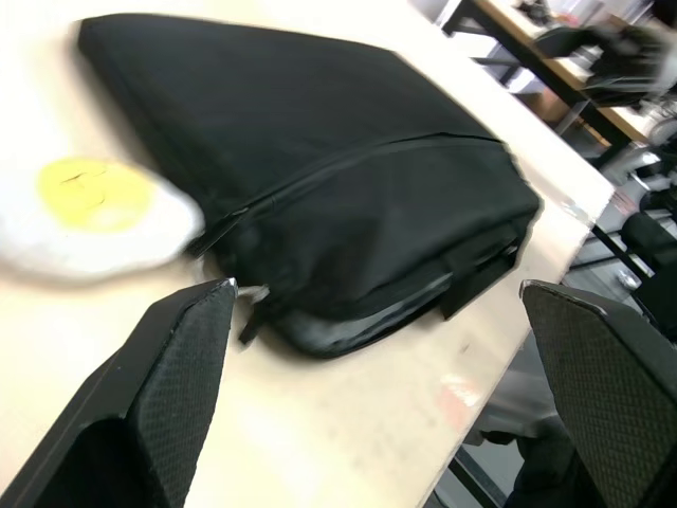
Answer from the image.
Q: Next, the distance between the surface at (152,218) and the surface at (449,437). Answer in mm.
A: 190
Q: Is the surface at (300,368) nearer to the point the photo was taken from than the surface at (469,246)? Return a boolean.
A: True
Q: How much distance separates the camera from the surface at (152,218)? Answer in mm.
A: 199
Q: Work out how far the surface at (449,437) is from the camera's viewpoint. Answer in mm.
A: 224
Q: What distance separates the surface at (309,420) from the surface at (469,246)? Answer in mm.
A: 160
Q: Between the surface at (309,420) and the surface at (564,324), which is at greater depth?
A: surface at (309,420)
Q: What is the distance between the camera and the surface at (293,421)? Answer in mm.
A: 188
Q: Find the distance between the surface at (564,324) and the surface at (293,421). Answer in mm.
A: 138
